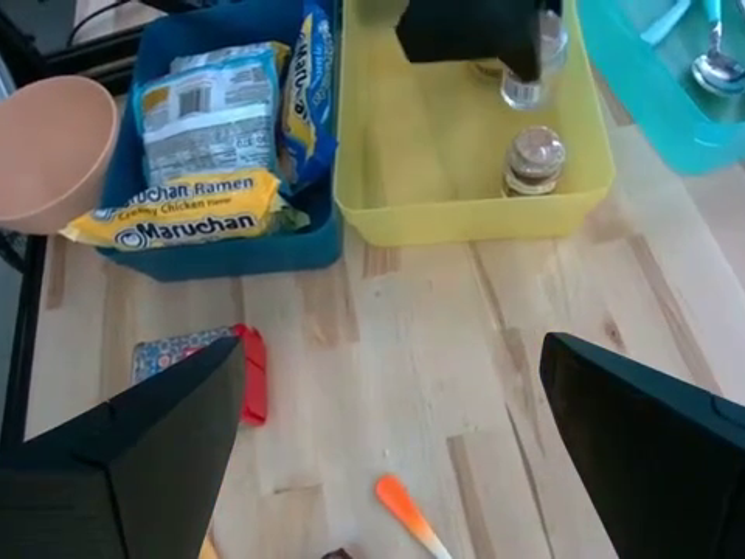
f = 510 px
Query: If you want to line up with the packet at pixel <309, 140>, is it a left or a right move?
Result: left
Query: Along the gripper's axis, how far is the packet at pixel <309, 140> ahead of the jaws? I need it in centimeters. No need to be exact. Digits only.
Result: 28
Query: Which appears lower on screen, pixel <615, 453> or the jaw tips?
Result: pixel <615, 453>
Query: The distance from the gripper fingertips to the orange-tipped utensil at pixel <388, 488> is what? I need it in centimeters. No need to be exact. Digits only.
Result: 25
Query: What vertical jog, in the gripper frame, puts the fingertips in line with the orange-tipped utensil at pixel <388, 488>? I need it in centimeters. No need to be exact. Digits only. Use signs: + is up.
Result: -19
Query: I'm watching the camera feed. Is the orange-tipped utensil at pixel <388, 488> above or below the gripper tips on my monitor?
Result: below
